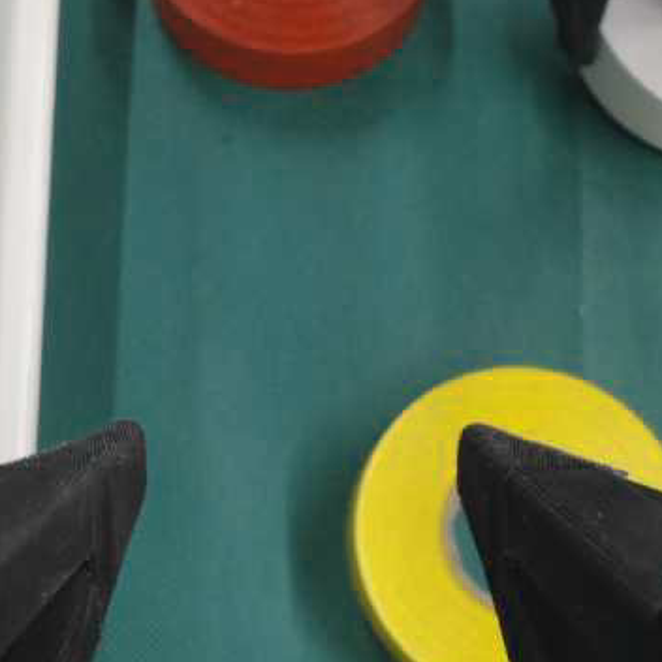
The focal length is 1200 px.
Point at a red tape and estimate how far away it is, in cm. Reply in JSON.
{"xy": [292, 15], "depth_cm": 28.5}
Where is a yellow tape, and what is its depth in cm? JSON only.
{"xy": [403, 527], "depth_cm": 25.8}
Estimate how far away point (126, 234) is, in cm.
29.0
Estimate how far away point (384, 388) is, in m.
0.28
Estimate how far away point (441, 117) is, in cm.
30.0
